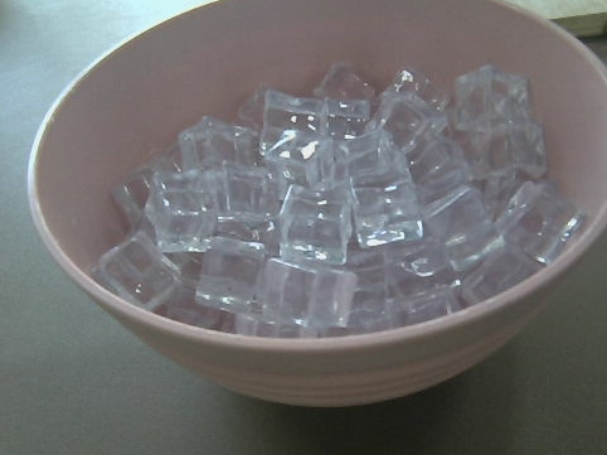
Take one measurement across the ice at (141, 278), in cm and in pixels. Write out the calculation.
Real size ≈ 2.7 cm
Edges: (112, 248), (164, 301)
Size in pixels = sqrt((164 - 112)^2 + (301 - 248)^2) = 74 px
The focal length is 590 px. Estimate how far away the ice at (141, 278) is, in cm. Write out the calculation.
Distance = focal length * real size / size in pixels = 590 * 2.7 / 74 = 21.5 cm
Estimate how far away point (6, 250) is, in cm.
31.2
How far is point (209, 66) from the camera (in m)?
0.284
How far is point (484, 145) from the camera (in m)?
0.240
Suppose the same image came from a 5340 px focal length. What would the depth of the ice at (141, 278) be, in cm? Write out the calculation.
Distance = focal length * real size / size in pixels = 5340 * 2.7 / 74 = 194.8 cm
